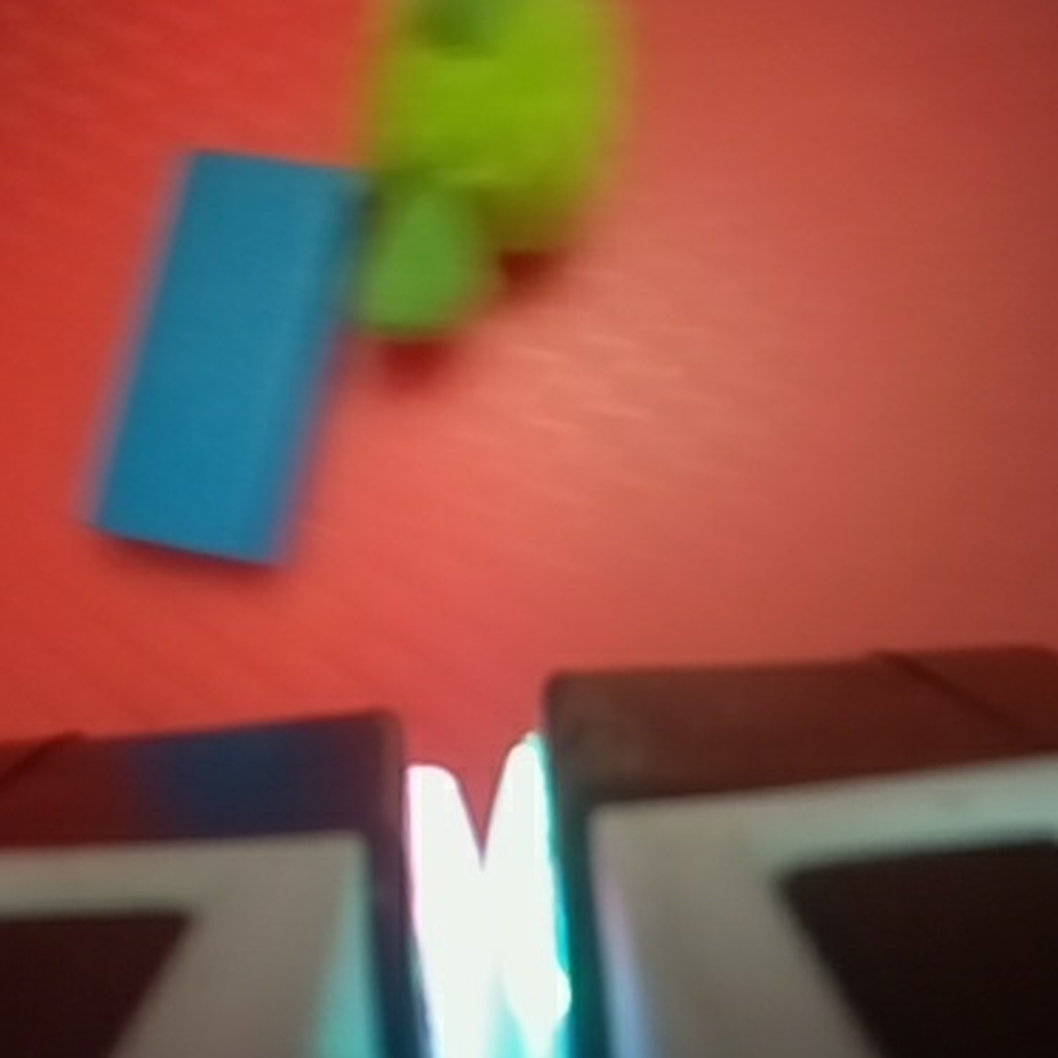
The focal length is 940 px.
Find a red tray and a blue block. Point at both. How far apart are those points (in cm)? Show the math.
Red tray: at (934, 338), depth ~ 15.8 cm
Blue block: at (247, 301), depth ~ 14.2 cm
Offset across the image ~ 11.4 cm
Depth offset = 15.8 - 14.2 = 1.6 cm
Straight-line distance = sqrt(offset across the image**2 + depth offset**2) = sqrt(11.4**2 + 1.6**2) = 11.5 cm
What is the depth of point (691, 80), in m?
0.17
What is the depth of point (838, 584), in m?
0.15
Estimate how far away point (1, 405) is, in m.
0.16
